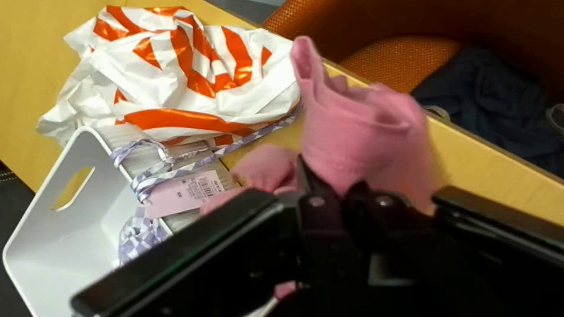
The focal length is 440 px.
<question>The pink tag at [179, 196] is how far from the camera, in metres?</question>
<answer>Roughly 0.446 m.</answer>
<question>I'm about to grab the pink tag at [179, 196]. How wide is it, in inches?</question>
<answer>Roughly 1.4 in.</answer>
